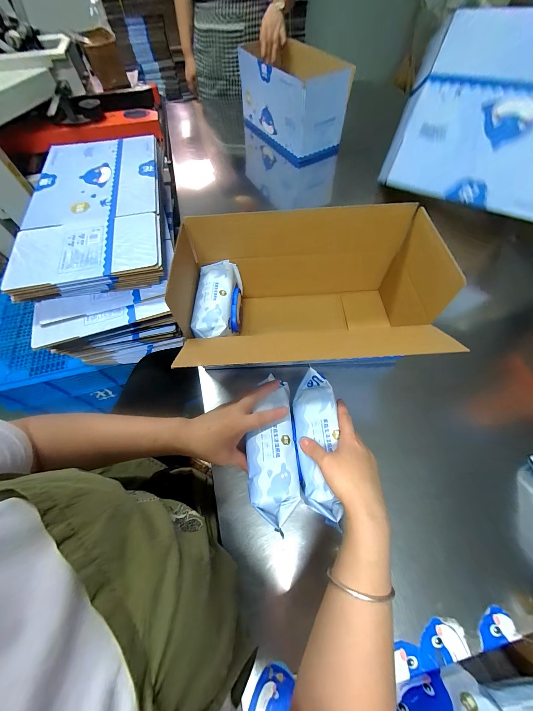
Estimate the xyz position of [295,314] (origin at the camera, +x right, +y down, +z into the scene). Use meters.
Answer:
(0.070, -0.098, 0.618)

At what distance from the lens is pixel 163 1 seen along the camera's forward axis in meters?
1.610

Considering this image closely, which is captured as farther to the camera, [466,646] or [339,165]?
[339,165]

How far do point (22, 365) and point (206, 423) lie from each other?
2.959ft

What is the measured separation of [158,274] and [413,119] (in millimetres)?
754

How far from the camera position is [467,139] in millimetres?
616

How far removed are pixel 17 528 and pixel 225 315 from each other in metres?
0.364

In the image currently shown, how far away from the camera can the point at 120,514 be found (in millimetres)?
209

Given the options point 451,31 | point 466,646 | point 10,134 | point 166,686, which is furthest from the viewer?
point 10,134

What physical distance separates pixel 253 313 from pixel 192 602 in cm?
50.8

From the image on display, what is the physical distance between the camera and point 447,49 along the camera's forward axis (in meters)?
0.587

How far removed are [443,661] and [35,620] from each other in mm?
483

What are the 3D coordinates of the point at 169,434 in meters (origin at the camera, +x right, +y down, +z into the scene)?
(-0.132, 0.107, 0.351)

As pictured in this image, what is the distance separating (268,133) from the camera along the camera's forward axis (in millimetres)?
1045

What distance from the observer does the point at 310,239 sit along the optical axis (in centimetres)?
50.1

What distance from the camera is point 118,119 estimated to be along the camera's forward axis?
1090mm

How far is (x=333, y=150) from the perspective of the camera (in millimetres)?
1003

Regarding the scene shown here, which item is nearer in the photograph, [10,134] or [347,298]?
[347,298]

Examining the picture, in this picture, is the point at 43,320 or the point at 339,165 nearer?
the point at 43,320

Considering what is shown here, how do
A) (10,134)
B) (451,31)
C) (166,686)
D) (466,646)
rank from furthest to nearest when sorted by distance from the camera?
(10,134)
(451,31)
(466,646)
(166,686)

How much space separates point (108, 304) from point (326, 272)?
19.69 inches

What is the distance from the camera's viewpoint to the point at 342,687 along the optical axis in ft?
0.735

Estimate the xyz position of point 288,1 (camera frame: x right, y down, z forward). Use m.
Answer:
(0.086, -1.366, 0.994)
